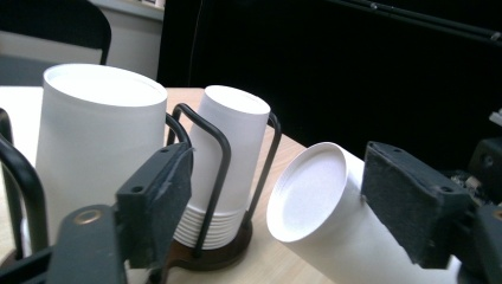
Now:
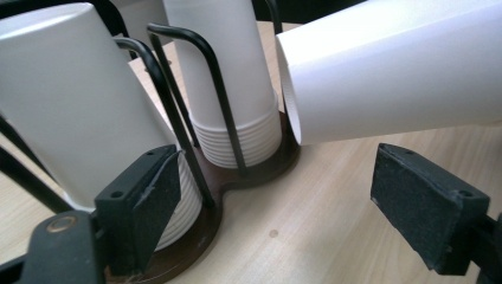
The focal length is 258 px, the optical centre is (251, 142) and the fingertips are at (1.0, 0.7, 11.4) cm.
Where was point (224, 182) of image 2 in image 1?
[175, 258]
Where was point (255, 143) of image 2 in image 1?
[218, 231]
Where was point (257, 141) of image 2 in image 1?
[220, 229]
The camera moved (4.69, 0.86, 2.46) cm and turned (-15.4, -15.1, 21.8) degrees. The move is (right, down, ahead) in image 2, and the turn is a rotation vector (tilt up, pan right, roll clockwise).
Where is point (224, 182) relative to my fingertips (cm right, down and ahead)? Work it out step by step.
In image 1: (175, 258)
Lens distortion: small
With the camera's turn undone = (175, 258) rotated by (15.4, 15.1, -21.8) degrees = (278, 187)
Disparity in x = 278 − 224 = 54 px
Pixels from centre = 278 − 251 = 27 px
Depth = (focal length × move right − pixels from centre × move ahead) ÷ disparity = (258 × 4.69 − 27 × 2.46) ÷ 54 = (1210.02 − 66.42) ÷ 54 = 1143.6 ÷ 54 = 21.2 cm
Right of the camera = (x − centre x) × depth ÷ focal length = (224 − 251) × 21.2 ÷ 258 = -2.2 cm
Down from the camera = (y − centre y) × depth ÷ focal length = (182 − 142) × 21.2 ÷ 258 = 3.3 cm
Offset = (right, down, depth) − fingertips = (-2.2, 3.3, 21.2) − (1.0, 0.7, 11.4) = (-3.2, 2.6, 9.8) cm
Between the fingers? no
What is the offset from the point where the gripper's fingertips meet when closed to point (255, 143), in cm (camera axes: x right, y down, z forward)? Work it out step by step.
In image 1: (218, 231)
Lens distortion: small
With the camera's turn undone = (218, 231) rotated by (15.4, 15.1, -21.8) degrees = (306, 153)
Disparity in x = 306 − 255 = 51 px
Pixels from centre = 306 − 251 = 55 px
Depth = (focal length × move right − pixels from centre × move ahead) ÷ disparity = (258 × 4.69 − 55 × 2.46) ÷ 51 = (1210.02 − 135.3) ÷ 51 = 1074.72 ÷ 51 = 21.1 cm
Right of the camera = (x − centre x) × depth ÷ focal length = (255 − 251) × 21.1 ÷ 258 = 0.3 cm
Down from the camera = (y − centre y) × depth ÷ focal length = (143 − 142) × 21.1 ÷ 258 = 0.1 cm
Offset = (right, down, depth) − fingertips = (0.3, 0.1, 21.1) − (1.0, 0.7, 11.4) = (-0.7, -0.6, 9.7) cm
Between the fingers? no
